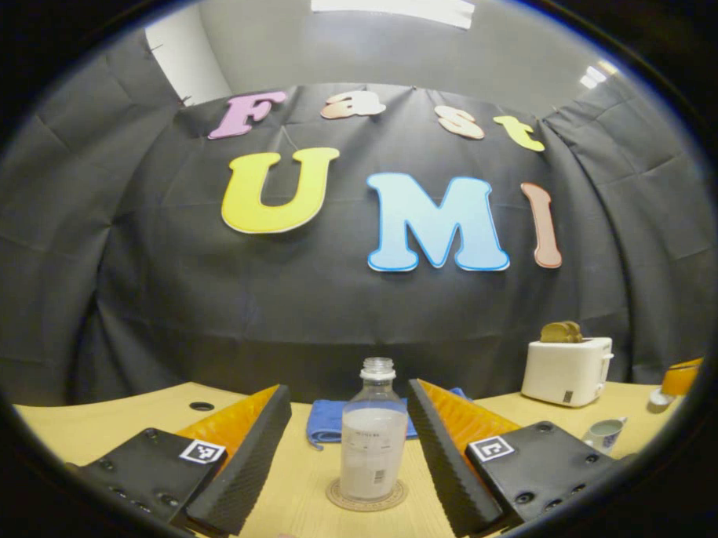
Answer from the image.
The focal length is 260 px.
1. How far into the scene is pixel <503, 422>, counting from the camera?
~3.1 inches
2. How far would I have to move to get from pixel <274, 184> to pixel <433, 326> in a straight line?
~23.8 inches
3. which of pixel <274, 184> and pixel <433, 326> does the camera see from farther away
Pixel <274, 184>
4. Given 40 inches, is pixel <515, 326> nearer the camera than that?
Yes
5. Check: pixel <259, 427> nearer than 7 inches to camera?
Yes
